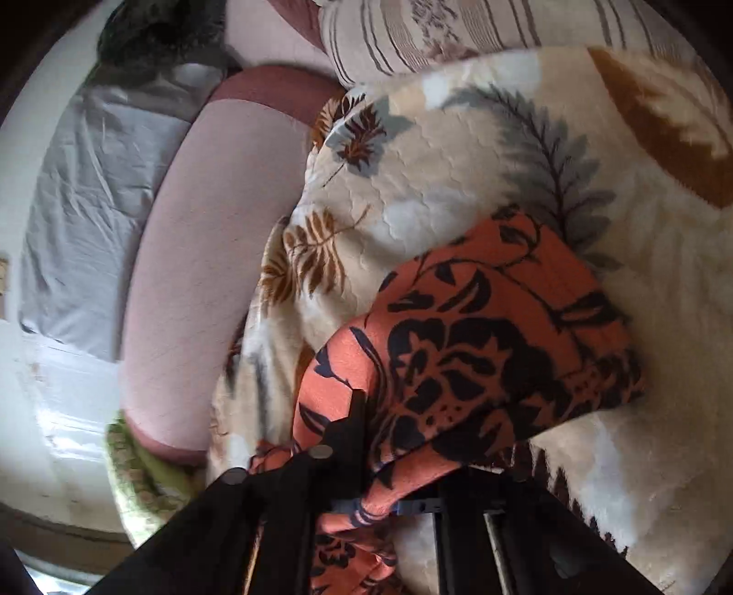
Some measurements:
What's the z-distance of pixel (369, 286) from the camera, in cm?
18.9 cm.
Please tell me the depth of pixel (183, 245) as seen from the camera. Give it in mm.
326 mm.
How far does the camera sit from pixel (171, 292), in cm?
33.8 cm.
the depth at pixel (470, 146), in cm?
14.6 cm.
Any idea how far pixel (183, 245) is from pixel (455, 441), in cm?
41.4 cm.
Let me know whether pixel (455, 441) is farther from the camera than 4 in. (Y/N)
N.
